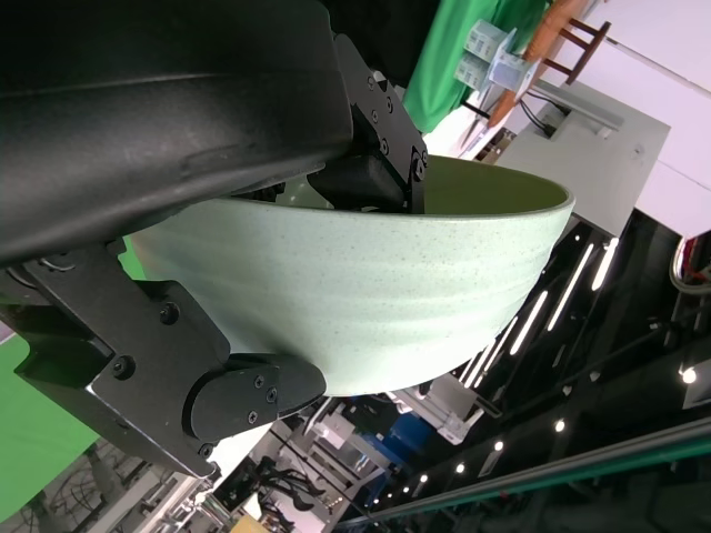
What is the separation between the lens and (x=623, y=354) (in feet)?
14.695

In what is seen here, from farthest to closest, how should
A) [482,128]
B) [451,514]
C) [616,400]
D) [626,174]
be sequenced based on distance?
[451,514] > [616,400] > [482,128] > [626,174]

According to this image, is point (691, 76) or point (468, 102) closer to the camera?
point (468, 102)

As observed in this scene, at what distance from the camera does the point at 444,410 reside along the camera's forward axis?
8.308ft

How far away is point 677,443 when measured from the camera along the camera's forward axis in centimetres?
311.5

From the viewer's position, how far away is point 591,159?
3.738ft

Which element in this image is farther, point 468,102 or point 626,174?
point 626,174

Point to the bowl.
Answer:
(367, 300)

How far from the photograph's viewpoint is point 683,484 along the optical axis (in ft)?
10.273

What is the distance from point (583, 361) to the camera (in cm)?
527.1

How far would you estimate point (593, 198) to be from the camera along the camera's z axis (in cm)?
108.2

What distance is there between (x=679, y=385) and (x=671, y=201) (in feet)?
8.610

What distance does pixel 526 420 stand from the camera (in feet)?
18.433

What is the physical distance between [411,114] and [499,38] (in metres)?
0.197

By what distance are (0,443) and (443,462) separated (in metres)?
6.822

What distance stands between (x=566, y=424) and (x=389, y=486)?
124.41 inches

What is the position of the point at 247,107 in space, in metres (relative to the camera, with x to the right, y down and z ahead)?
(-0.017, -0.024, 0.066)

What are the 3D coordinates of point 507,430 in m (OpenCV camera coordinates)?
(1.958, 2.213, 5.859)
